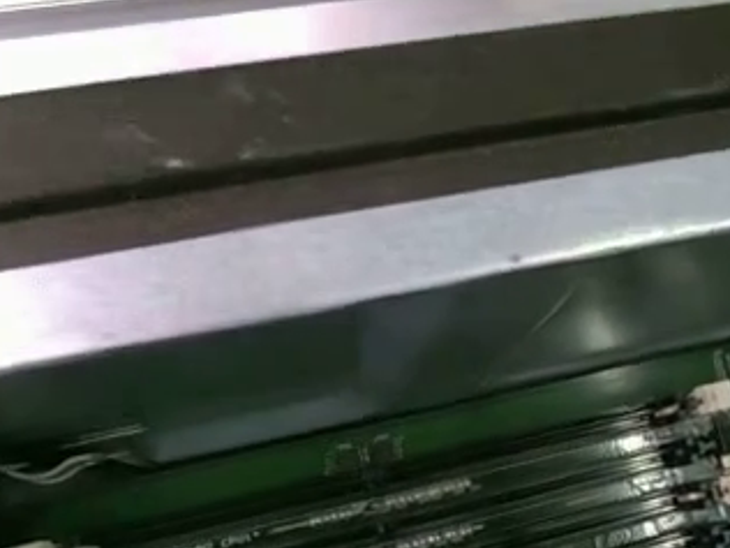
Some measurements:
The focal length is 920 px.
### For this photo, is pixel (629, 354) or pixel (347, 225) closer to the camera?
pixel (347, 225)

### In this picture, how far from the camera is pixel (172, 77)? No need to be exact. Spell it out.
seven centimetres

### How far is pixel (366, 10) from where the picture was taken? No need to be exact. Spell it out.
twenty-six centimetres

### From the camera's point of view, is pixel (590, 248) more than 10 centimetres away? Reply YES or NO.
NO

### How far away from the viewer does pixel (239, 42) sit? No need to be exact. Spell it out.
twenty-six centimetres

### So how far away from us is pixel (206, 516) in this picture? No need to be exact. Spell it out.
twenty centimetres

